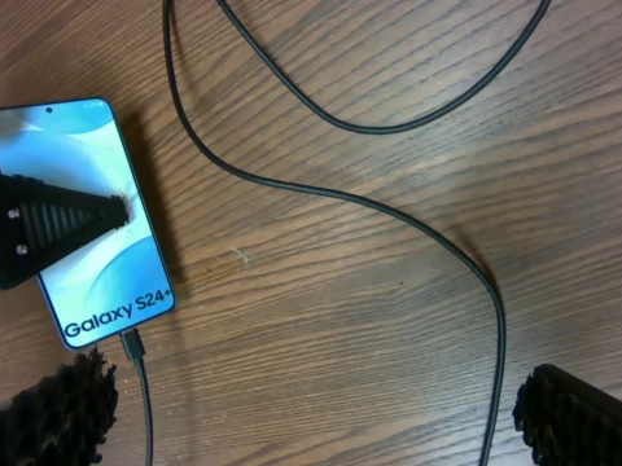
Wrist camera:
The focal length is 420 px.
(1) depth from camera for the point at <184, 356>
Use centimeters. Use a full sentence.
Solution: The camera is separated from the point at <184, 356> by 34.6 cm.
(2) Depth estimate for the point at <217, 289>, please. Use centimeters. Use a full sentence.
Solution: The range from the camera to the point at <217, 289> is 32.4 cm.
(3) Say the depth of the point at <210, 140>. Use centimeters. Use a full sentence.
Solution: The distance between the lens and the point at <210, 140> is 30.5 cm.
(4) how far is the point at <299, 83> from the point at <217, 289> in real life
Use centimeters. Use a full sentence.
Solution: The estimated distance from the point at <299, 83> to the point at <217, 289> is 16.3 cm.
